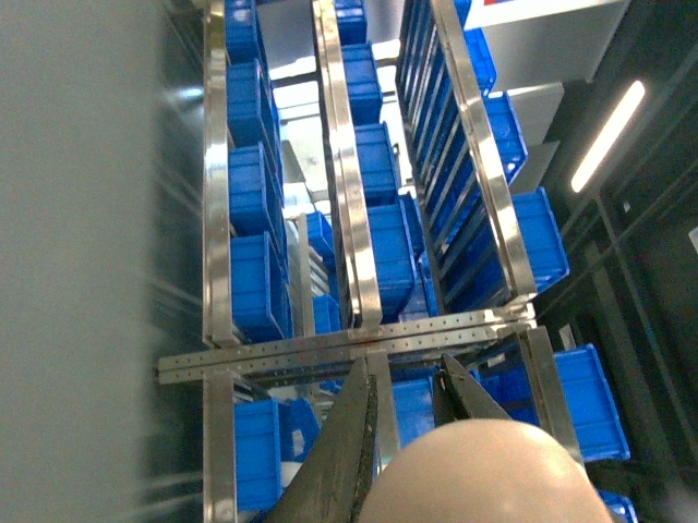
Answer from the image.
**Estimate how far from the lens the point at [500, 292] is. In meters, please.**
Around 1.623 meters.

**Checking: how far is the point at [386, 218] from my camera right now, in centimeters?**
Around 171.1 centimeters.

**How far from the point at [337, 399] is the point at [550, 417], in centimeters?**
Around 151.0 centimeters.

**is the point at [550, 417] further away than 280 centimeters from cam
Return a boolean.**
False

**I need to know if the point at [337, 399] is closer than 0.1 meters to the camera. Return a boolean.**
True

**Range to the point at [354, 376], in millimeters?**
Around 88 millimeters.

